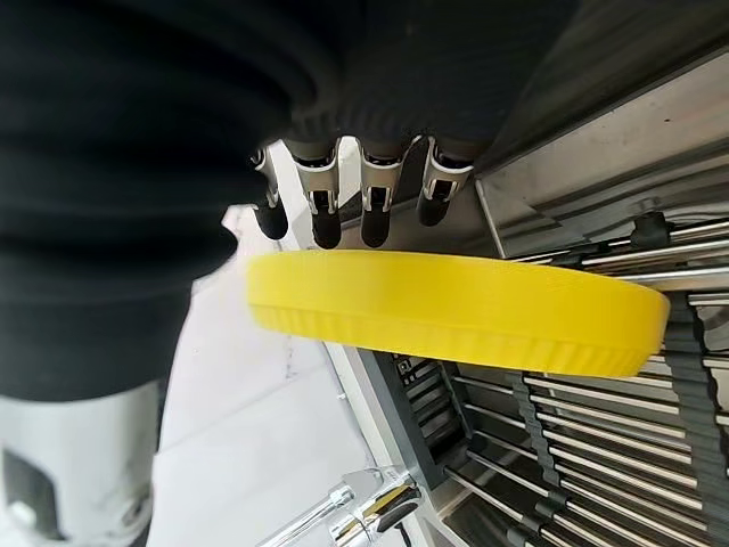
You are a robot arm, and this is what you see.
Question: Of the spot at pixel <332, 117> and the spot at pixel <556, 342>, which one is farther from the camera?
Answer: The spot at pixel <556, 342>, it's more distant.

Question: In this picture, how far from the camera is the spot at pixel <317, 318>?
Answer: Maybe 13.0 centimeters.

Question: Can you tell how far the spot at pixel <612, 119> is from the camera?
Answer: Around 18.8 centimeters.

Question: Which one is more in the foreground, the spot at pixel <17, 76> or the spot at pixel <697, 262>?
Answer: Closer: the spot at pixel <17, 76>

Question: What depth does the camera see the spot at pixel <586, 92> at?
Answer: It's about 18.5 centimeters away.

